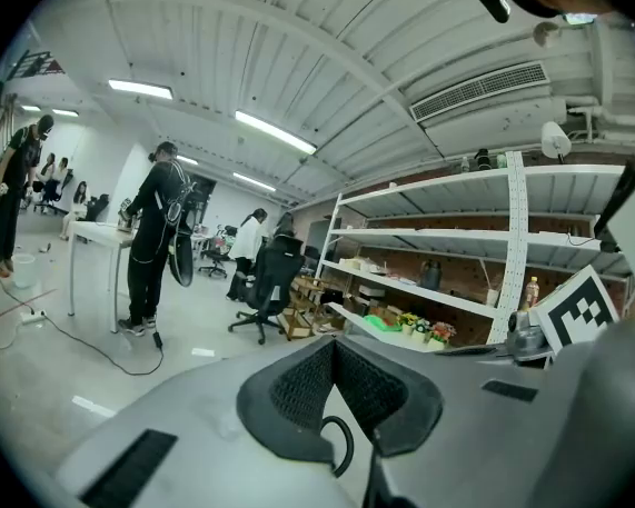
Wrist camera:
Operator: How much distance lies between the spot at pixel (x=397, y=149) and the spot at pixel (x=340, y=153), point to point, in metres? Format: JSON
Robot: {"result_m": 1.01}
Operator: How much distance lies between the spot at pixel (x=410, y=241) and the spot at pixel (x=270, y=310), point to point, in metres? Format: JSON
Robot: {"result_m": 1.59}
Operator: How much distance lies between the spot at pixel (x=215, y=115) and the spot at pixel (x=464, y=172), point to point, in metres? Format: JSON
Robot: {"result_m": 3.51}
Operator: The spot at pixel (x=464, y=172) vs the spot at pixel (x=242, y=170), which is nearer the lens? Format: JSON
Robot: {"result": "spot at pixel (x=464, y=172)"}
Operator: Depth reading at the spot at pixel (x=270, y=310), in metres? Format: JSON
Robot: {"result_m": 1.69}
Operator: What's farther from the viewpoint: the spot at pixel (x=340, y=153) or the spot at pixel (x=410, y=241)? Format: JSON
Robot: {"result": "spot at pixel (x=340, y=153)"}
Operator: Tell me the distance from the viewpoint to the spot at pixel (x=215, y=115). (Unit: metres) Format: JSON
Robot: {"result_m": 2.12}
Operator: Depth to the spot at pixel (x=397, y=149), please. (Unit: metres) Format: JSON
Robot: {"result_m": 2.07}
